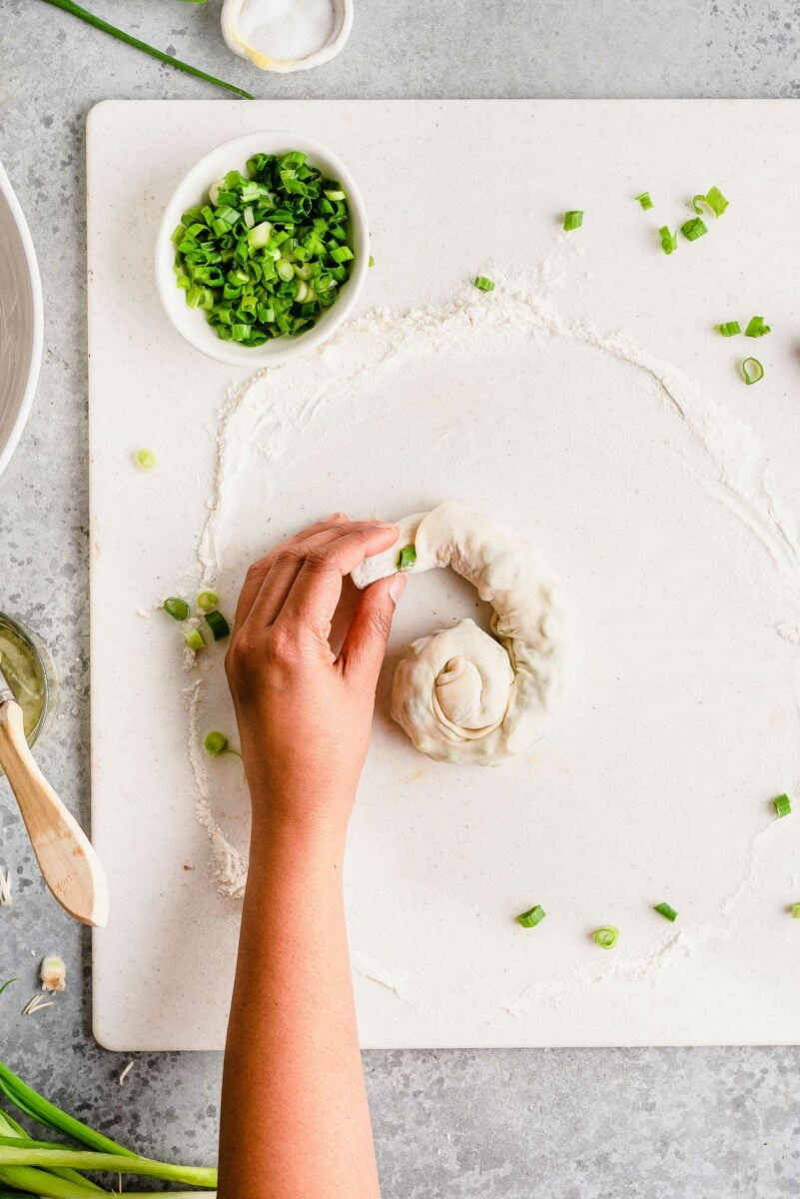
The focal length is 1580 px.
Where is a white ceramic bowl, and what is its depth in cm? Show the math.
Pixel: (199, 192)
Edges: (230, 365), (283, 132)
Size in the image = sqrt((283 - 230)**2 + (365 - 132)**2) = 239 px
True size ~ 11.5 cm
Distance from the camera = focal length * true size / size in the image = 1580 * 11.5 / 239 = 76.0 cm
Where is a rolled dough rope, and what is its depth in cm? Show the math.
Pixel: (467, 660)
Edges: (467, 508), (484, 763)
Size in the image = sqrt((484 - 467)**2 + (763 - 508)**2) = 256 px
True size ~ 12.6 cm
Distance from the camera = focal length * true size / size in the image = 1580 * 12.6 / 256 = 77.8 cm
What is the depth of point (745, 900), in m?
0.802
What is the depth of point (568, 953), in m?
0.800
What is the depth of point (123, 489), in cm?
79.4
